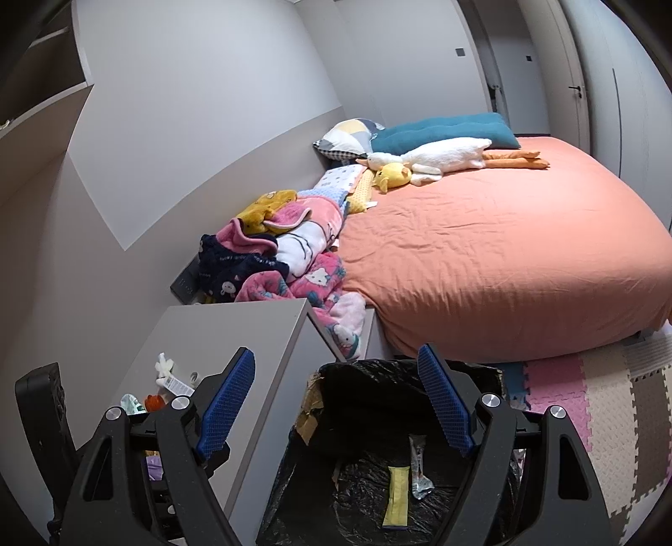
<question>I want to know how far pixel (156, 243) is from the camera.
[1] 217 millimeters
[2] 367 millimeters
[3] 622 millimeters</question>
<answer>[3]</answer>
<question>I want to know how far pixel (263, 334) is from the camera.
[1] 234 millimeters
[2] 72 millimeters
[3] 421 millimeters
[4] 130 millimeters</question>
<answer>[3]</answer>
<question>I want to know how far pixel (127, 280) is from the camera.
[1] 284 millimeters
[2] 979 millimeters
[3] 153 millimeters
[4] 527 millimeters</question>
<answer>[4]</answer>
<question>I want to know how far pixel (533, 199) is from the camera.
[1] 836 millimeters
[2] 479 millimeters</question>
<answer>[1]</answer>
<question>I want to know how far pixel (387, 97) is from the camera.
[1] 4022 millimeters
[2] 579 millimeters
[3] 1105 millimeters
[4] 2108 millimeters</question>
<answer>[4]</answer>
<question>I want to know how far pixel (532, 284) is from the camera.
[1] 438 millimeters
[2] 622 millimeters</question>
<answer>[2]</answer>
